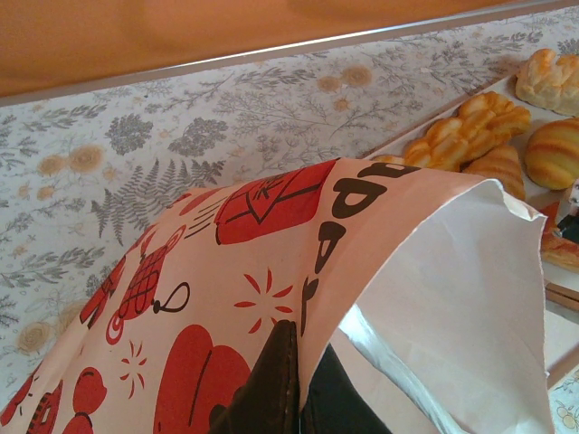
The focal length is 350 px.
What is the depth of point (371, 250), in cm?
8.6
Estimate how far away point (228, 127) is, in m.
0.435
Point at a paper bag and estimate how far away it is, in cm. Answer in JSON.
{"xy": [159, 353], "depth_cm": 15.0}
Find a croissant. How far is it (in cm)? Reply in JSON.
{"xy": [547, 85], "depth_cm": 40.2}
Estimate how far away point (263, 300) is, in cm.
12.6
